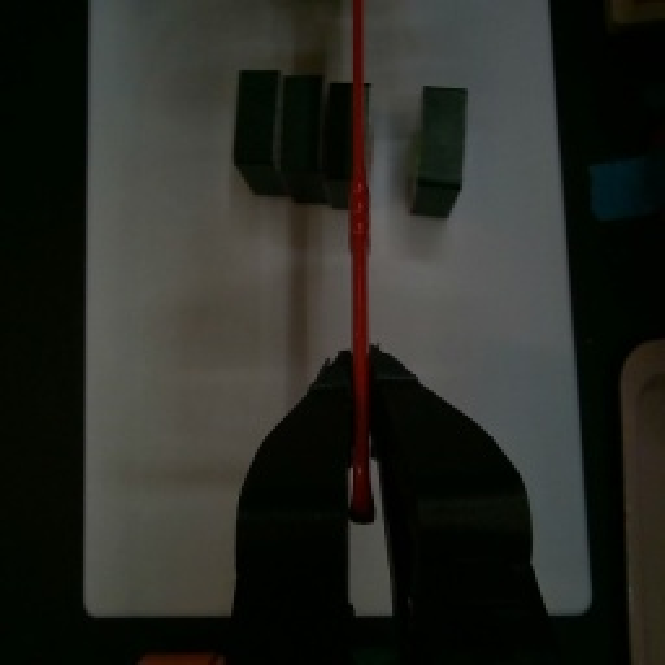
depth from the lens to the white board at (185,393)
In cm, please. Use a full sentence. From the viewpoint of this photo, the white board at (185,393) is 23.8cm away.
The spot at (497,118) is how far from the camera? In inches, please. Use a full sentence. The distance from the camera to the spot at (497,118) is 9.2in.
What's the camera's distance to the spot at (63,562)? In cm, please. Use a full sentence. Along the camera's viewing axis, the spot at (63,562) is 23.7cm out.
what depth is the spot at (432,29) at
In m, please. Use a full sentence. The camera sees the spot at (432,29) at a depth of 0.241m.
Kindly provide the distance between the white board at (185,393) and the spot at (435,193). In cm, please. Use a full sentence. A straight line from the white board at (185,393) to the spot at (435,193) would be 16.3cm long.
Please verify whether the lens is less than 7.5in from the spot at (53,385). no
